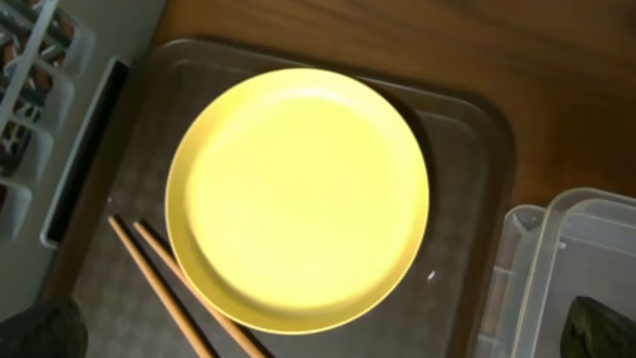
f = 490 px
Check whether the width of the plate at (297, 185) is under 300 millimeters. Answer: Yes
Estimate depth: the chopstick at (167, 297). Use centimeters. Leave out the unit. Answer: 34.7
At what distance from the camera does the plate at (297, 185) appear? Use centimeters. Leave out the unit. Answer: 35.4
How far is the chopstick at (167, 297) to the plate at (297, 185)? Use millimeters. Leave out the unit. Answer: 123
